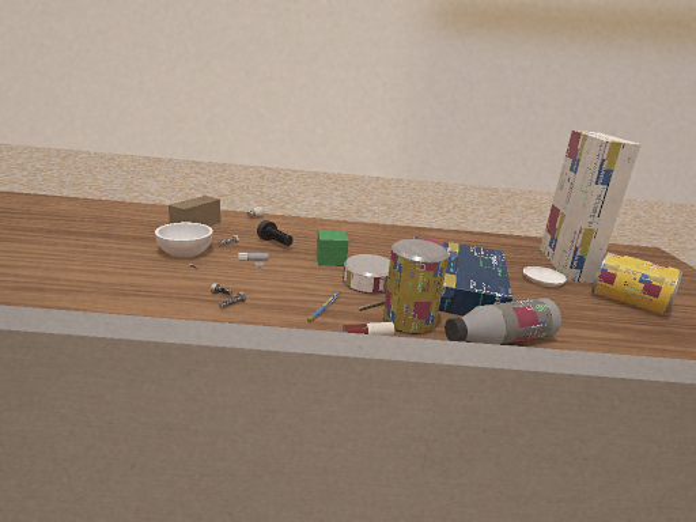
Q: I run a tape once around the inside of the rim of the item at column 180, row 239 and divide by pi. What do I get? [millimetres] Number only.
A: 83
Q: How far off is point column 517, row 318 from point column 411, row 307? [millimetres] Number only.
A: 134
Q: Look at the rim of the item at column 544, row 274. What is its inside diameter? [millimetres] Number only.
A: 68
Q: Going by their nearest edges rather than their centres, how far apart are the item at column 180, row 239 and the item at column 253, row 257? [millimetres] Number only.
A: 52
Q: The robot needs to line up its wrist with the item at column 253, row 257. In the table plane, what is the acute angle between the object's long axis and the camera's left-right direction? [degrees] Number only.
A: 13
